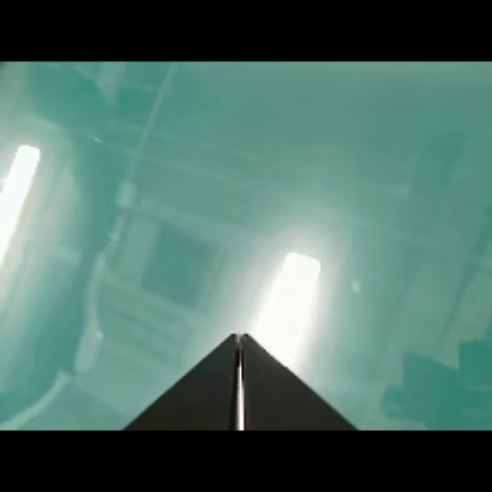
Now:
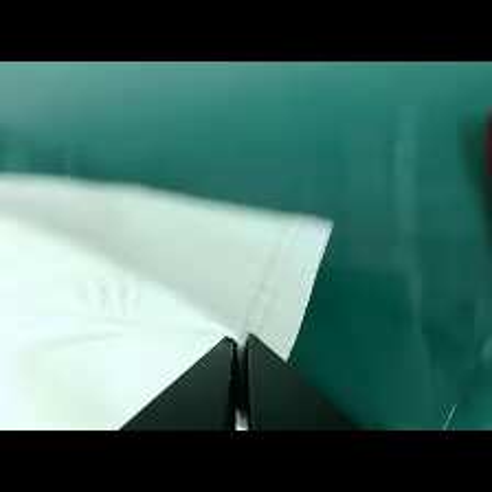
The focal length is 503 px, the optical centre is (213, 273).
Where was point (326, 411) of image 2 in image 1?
on the gripper
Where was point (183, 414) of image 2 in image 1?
on the gripper
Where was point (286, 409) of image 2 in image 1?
on the gripper
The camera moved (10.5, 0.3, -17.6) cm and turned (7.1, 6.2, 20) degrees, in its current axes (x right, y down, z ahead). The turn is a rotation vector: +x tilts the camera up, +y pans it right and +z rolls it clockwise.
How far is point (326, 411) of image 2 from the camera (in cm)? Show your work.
In image 1: it moves with the camera, so can't triangulate
Depth by eye ≈ 11.2 cm
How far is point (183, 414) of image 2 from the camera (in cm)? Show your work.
In image 1: it moves with the camera, so can't triangulate
Depth by eye ≈ 11.0 cm
